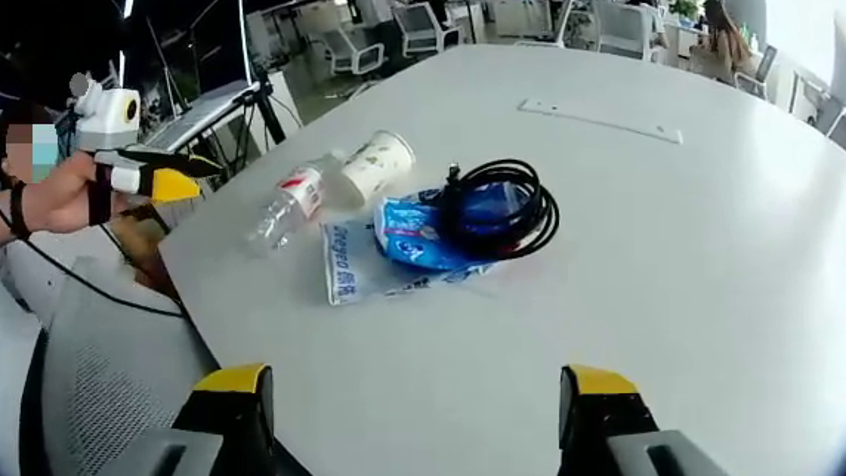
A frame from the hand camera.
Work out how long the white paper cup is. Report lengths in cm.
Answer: Roughly 8.8 centimeters.
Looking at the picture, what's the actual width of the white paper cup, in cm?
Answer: That'd be about 5.4 centimeters.
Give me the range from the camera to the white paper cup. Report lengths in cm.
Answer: 35.2 centimeters from the camera.
